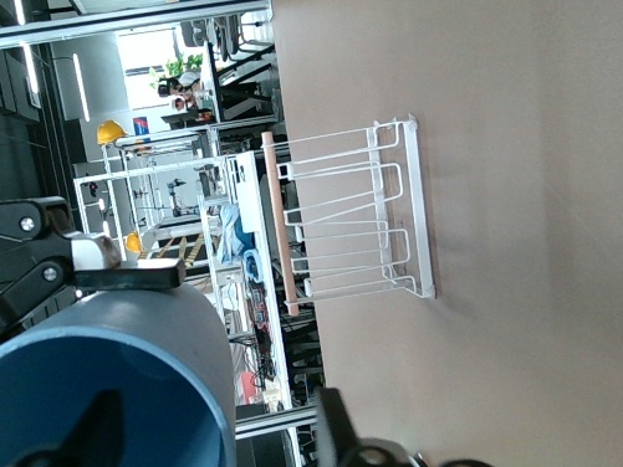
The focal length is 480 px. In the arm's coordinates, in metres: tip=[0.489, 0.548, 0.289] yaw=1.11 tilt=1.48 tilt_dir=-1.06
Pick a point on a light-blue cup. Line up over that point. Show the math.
Light-blue cup: pixel (151, 345)
Where the gripper would land: (217, 407)
Offset right in the picture ≈ -0.017 m
Offset up in the picture ≈ 0.030 m
Picture right, in the arm's axes = (cos(yaw), sin(yaw)) = (cos(1.11), sin(1.11)) = (0.445, 0.896)
Picture up, in the arm's axes = (-sin(yaw), cos(yaw)) = (-0.896, 0.445)
Move = offset right · picture right + offset up · picture up = -0.017 · (0.445, 0.896) + 0.030 · (-0.896, 0.445) = (-0.034, -0.002) m
New position = tip + move = (0.489, 0.548) + (-0.034, -0.002) = (0.455, 0.546) m
Distance to move = √((-0.034)² + (-0.002)²) = 0.034 m
Lined up already (within 0.02 m)? 0.034 ≥ 0.02, so no
